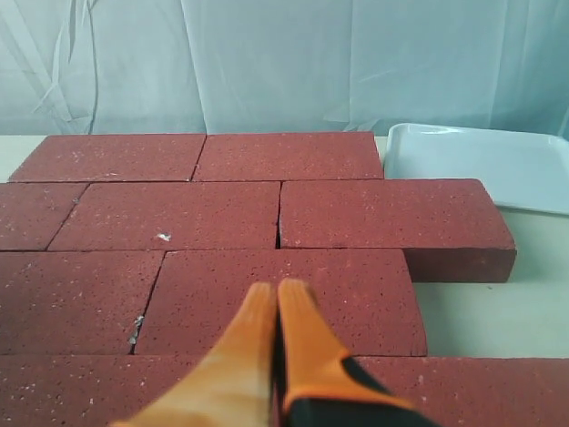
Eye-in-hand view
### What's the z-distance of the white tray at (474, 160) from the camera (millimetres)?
650

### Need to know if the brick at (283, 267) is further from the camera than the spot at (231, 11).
no

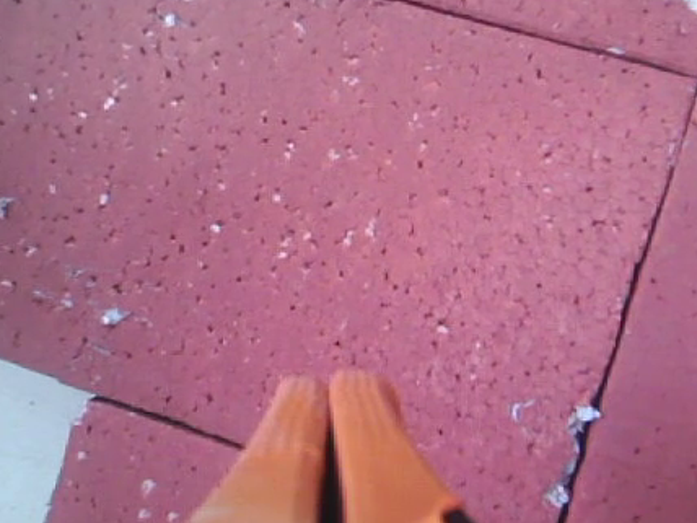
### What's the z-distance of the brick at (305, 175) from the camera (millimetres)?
204

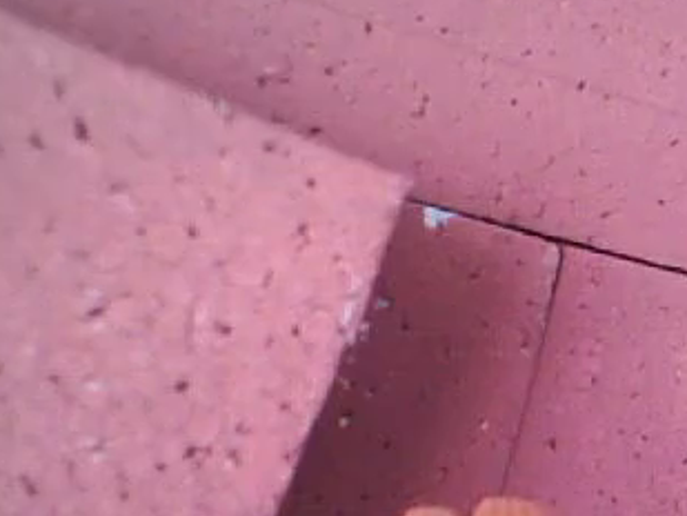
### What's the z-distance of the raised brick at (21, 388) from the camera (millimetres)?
134

